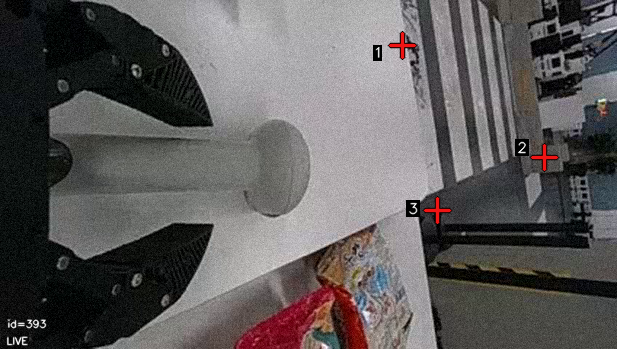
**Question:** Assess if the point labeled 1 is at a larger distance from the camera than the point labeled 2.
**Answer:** Nope.

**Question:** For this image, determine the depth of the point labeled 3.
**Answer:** Somewhere near 249 cm.

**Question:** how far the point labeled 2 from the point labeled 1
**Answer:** Approximately 636 cm.

